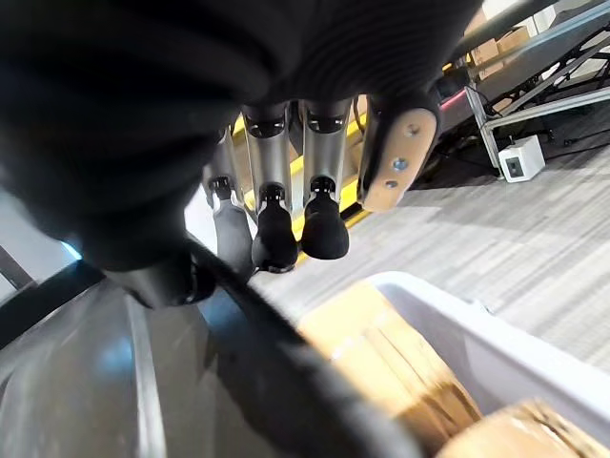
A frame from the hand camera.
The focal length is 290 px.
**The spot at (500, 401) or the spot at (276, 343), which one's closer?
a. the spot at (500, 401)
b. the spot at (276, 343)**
b. the spot at (276, 343)

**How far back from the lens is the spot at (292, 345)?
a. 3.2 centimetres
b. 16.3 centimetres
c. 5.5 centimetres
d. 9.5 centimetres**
d. 9.5 centimetres

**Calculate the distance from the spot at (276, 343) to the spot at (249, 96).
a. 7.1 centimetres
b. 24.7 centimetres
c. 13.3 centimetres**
a. 7.1 centimetres

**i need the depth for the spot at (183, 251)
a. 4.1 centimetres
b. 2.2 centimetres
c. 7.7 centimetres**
c. 7.7 centimetres

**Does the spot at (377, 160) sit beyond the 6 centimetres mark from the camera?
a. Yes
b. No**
a. Yes

